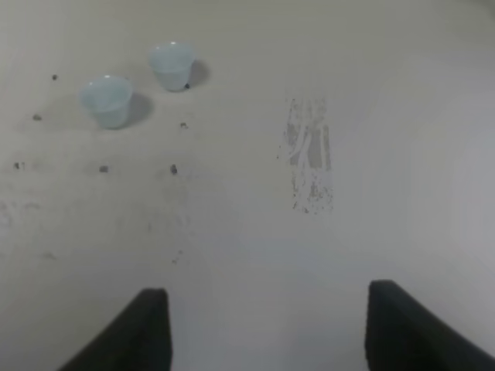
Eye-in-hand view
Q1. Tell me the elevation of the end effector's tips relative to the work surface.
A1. The drop is 24.8 cm.

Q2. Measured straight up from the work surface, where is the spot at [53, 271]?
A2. It's 0.0 cm up.

